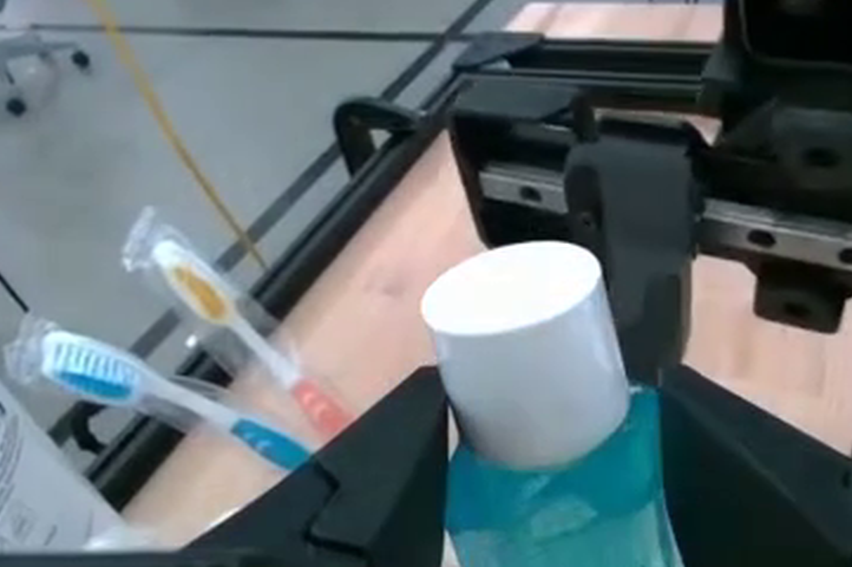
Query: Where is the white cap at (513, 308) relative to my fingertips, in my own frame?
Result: Left: 6 mm, then up: 20 mm, then back: 16 mm
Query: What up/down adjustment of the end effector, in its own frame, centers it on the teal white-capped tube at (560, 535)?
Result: Down: 6 mm
